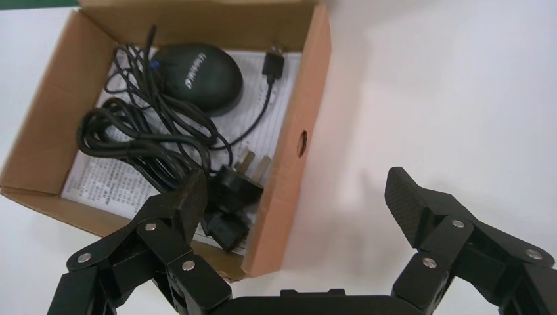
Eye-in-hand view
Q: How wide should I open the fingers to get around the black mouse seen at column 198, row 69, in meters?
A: ~0.05 meters
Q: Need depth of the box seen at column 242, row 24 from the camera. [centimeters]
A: ~23 centimeters
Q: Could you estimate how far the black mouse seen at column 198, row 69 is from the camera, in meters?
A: ~0.23 meters
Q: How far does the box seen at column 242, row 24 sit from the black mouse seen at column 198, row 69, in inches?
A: ~2 inches
